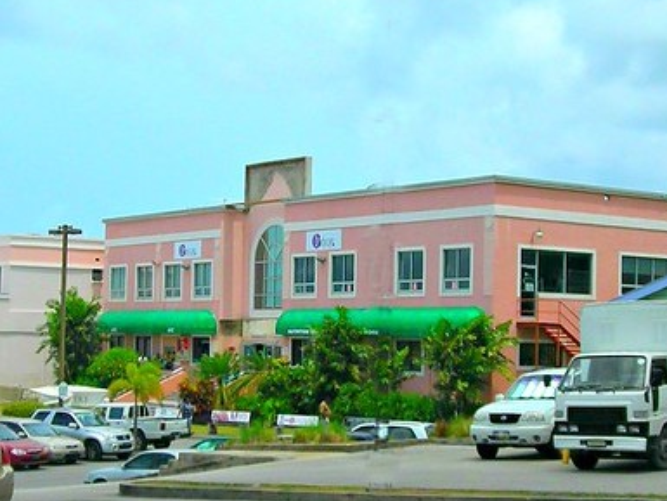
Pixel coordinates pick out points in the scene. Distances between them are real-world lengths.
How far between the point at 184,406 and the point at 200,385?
14.7 feet

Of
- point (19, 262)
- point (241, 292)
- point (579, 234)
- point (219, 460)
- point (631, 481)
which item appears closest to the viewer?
point (631, 481)

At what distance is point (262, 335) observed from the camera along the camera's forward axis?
6250 cm

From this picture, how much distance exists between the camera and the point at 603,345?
87.5 ft

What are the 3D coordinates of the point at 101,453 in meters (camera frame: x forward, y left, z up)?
(45.17, 7.46, -6.52)

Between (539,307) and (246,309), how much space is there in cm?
1698

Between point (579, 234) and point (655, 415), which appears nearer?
point (655, 415)

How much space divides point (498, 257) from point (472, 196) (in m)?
2.49

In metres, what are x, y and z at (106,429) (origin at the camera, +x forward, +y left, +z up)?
(45.99, 7.42, -5.84)

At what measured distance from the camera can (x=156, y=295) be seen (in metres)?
68.8

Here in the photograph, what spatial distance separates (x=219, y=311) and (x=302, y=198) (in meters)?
7.87

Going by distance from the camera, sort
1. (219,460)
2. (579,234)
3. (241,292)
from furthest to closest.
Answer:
(241,292)
(579,234)
(219,460)

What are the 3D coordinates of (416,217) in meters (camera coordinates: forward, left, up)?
(54.05, -3.21, 1.27)

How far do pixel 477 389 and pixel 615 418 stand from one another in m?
24.8

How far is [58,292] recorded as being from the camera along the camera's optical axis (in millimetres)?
79710

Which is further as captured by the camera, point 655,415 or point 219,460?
point 219,460

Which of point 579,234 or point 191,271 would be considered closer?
point 579,234

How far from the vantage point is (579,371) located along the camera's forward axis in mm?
26219

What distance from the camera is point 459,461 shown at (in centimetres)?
2943

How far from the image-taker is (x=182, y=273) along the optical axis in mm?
67104

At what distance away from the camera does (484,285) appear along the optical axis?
5072cm

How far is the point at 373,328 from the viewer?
53564mm

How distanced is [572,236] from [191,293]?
70.1 feet
